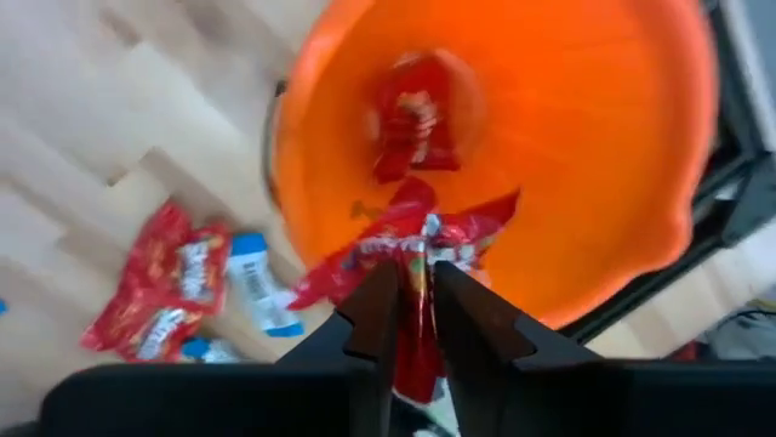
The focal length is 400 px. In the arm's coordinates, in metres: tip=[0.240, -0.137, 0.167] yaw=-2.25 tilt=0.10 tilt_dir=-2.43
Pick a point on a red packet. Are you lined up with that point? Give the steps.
Red packet: at (415, 289)
Spot straight below the gripper: (424, 283)
Error right in the picture: about -0.004 m
Error up in the picture: about 0.005 m
Picture right, in the arm's axes = (cos(yaw), sin(yaw)) = (cos(-2.25), sin(-2.25)) = (-0.628, -0.778)
Picture up, in the arm's axes = (-sin(yaw), cos(yaw)) = (0.778, -0.628)
Move = error right * picture right + error up * picture up = -0.004 * (-0.628, -0.778) + 0.005 * (0.778, -0.628) = (0.006, 0.000) m
Goal = tip + move = (0.240, -0.137) + (0.006, 0.000) = (0.246, -0.137) m
Distance to move = sqrt(0.006^2 + 0.000^2) = 0.006 m
Lined up (within 0.02 m)? 0.006 < 0.02, so yes
